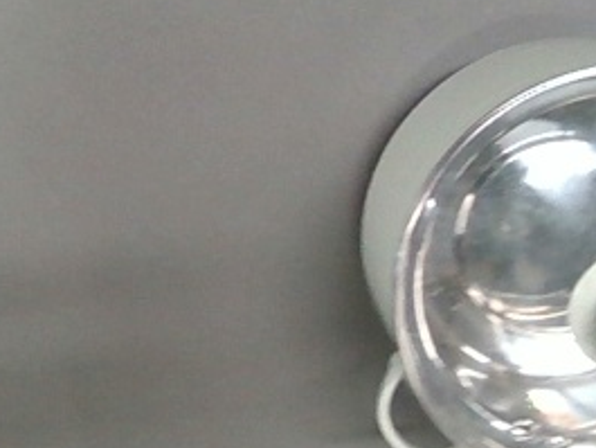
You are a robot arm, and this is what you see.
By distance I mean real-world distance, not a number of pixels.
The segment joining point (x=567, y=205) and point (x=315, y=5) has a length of 20.4 cm.
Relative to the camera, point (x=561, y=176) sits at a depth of 56.4 cm.
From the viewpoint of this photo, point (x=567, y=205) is 56.9 cm away.
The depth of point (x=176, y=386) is 62.1 cm.
